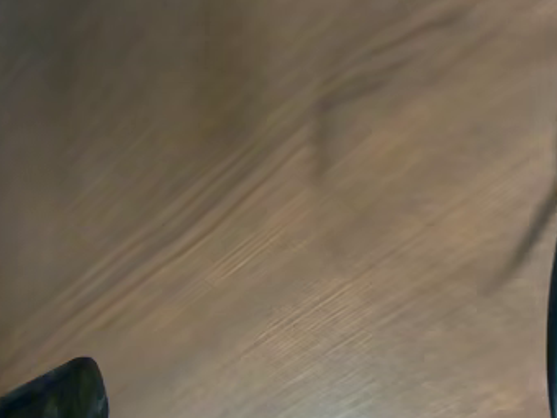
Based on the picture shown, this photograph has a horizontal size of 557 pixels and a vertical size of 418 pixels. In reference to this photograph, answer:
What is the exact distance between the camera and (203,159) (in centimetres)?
32.0

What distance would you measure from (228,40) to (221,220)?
10.3cm

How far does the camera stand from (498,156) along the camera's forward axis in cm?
25.3

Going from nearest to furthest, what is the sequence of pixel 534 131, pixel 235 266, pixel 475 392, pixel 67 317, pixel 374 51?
pixel 534 131 < pixel 374 51 < pixel 475 392 < pixel 235 266 < pixel 67 317

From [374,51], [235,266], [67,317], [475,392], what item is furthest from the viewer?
[67,317]

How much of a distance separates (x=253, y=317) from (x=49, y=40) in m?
0.206

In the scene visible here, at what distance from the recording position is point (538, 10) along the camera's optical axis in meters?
0.231

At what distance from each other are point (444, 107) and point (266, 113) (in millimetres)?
98

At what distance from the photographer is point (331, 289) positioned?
30.8 cm

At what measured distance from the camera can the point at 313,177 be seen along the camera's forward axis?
29.6 centimetres

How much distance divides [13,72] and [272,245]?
196 mm

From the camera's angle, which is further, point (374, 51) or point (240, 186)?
point (240, 186)

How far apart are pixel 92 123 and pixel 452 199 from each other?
221 millimetres

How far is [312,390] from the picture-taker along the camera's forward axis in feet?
1.085

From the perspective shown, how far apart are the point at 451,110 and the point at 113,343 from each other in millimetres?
271

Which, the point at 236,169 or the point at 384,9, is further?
the point at 236,169

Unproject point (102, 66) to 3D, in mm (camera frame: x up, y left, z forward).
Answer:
(84, 102, 332)

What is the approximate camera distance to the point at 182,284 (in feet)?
1.143

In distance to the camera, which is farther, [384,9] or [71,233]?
[71,233]

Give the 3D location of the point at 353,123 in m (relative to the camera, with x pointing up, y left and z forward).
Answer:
(0.045, -0.040, 0.280)

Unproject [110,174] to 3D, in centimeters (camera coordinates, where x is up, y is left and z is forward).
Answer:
(2.1, 10.2, 34.9)

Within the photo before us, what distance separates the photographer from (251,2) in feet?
0.939

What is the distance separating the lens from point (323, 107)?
0.284 metres
